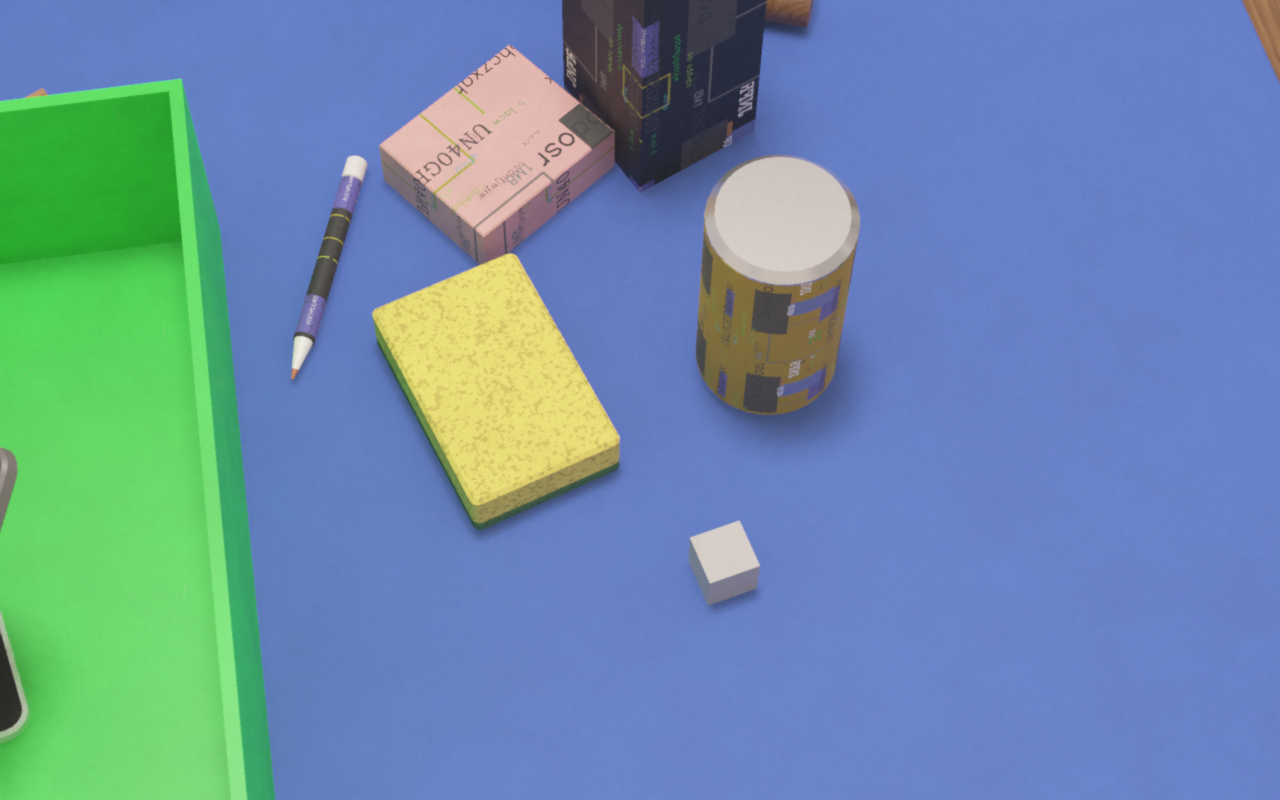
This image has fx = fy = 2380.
* **the cube at (723, 562) z-depth:** 41 in
* **depth at the pen at (327, 260):** 44 in
* **the sponge at (496, 391) range from camera:** 42 in
* **the can at (774, 283) z distance from camera:** 39 in
* **the point at (744, 163) vs the point at (26, 22) closest:** the point at (744, 163)
